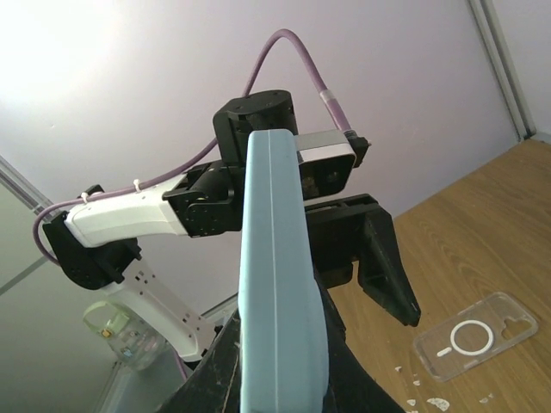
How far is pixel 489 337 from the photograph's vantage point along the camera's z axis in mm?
450

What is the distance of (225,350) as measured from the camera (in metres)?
0.067

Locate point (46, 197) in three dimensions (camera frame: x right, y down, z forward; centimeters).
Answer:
(-54.9, -2.5, 79.6)

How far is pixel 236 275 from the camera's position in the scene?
0.914 meters

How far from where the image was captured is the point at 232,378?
6.0cm

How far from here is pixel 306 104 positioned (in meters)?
0.726

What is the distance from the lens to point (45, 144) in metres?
0.741

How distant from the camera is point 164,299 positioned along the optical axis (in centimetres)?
53.0

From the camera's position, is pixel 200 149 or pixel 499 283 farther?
pixel 200 149

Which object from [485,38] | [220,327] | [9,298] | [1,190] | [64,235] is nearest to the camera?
[64,235]

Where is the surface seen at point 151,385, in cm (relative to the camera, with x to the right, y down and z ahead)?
(-31.8, 45.1, 84.9)

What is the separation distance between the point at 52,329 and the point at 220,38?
3.116 feet

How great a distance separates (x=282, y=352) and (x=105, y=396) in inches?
44.48

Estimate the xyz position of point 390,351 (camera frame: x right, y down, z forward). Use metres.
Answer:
(0.179, 0.226, 0.526)

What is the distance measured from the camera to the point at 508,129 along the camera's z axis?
0.768m

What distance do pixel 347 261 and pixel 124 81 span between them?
0.639m

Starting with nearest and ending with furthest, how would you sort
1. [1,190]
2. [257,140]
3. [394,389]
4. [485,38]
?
[257,140] → [394,389] → [485,38] → [1,190]

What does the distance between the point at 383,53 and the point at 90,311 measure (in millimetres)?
942

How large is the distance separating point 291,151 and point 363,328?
555mm

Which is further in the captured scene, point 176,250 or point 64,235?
point 176,250

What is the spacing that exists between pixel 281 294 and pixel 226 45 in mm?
700

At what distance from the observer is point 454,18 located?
667mm
